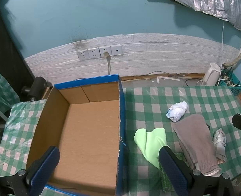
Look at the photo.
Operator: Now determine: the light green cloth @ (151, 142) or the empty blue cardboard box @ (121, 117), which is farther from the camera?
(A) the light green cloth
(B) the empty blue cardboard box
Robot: (A) the light green cloth
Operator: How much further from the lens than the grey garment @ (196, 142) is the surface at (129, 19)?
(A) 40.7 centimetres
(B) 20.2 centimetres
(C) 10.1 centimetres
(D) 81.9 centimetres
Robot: (A) 40.7 centimetres
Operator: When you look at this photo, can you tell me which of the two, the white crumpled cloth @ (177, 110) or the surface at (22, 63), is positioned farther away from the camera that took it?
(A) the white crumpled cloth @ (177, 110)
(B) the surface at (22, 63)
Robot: (B) the surface at (22, 63)
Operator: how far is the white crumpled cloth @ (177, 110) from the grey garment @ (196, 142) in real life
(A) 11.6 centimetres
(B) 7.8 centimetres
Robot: (A) 11.6 centimetres
